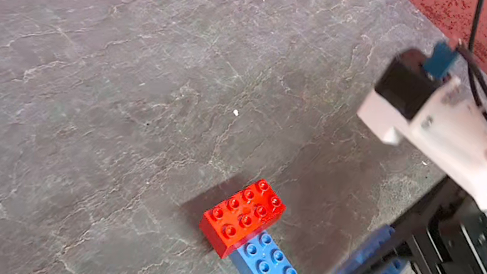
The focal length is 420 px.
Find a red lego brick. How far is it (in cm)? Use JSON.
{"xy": [247, 212], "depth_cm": 33.3}
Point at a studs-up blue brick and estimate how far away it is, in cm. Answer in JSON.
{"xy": [264, 268], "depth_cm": 33.1}
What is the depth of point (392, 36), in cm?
64.7
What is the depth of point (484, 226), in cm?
22.3
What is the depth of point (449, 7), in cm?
75.3
